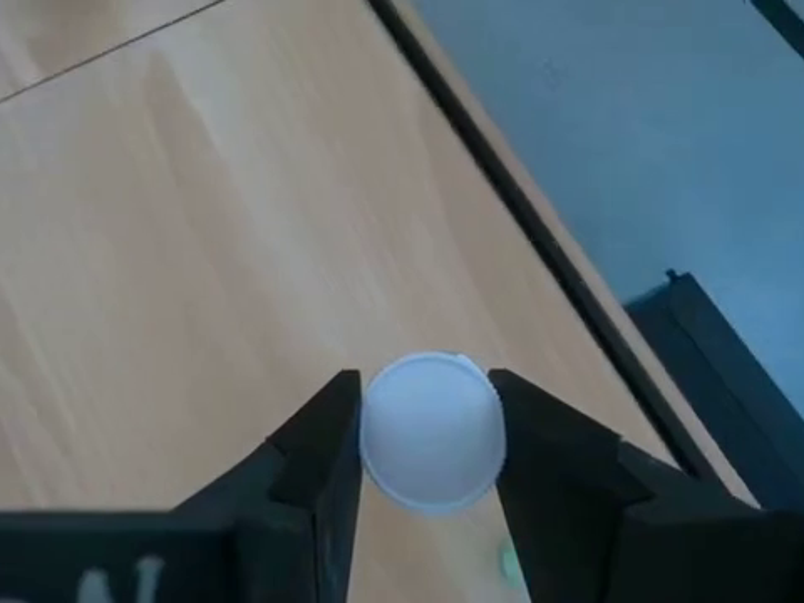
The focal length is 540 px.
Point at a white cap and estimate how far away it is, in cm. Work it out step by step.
Position in the image: (431, 426)
Endpoints: (432, 352), (432, 513)
Span in pixels = 513 - 352 = 161 px
True span ≈ 2.6 cm
Depth = focal length · true span / span in pixels = 540 · 2.6 / 161 = 8.7 cm
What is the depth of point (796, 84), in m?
1.211
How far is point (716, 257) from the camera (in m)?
1.108
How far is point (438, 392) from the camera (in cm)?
9.1
